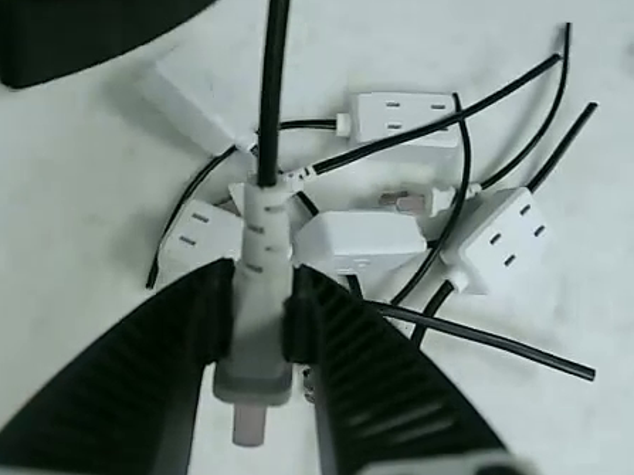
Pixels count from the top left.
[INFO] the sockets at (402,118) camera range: 0.305m
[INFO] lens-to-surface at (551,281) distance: 0.316m
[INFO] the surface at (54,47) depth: 0.112m
